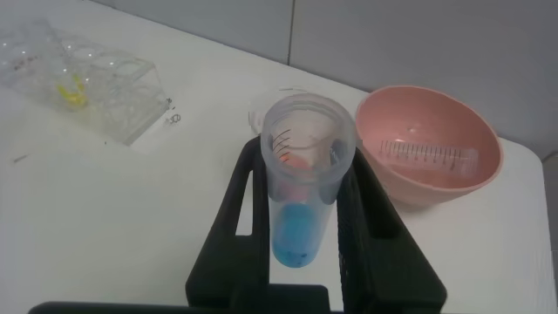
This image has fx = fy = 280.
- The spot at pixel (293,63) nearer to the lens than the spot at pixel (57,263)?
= nope
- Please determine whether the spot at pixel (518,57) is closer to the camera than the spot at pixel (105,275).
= nope
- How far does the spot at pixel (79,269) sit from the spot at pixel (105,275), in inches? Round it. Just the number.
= 1
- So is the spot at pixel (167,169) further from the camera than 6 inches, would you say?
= yep
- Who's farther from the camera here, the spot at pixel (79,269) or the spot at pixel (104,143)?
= spot at pixel (104,143)
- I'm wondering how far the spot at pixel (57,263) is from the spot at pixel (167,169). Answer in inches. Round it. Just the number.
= 5
